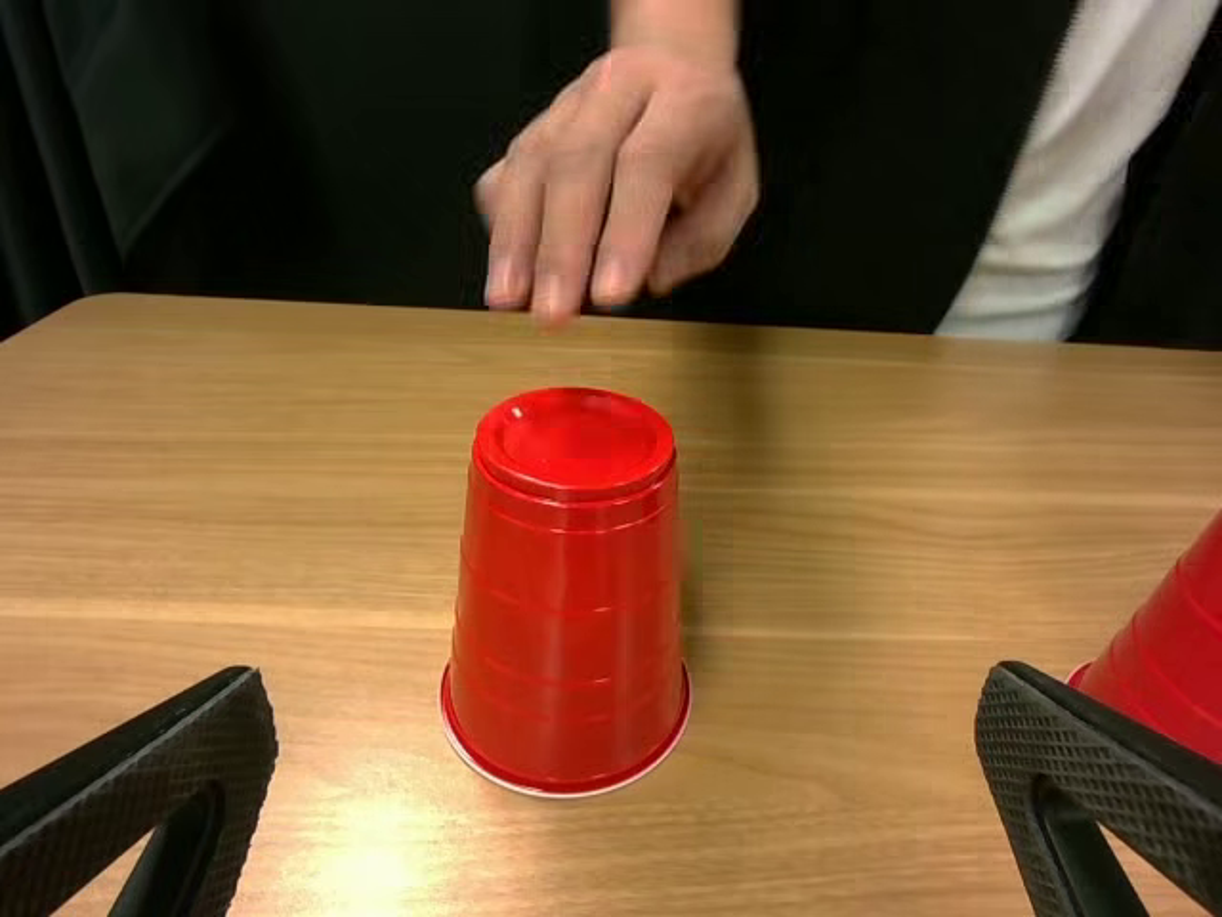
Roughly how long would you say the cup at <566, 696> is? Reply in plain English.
The longest measurement of the cup at <566, 696> is around 13.4 cm.
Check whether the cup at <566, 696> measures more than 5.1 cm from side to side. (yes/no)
yes
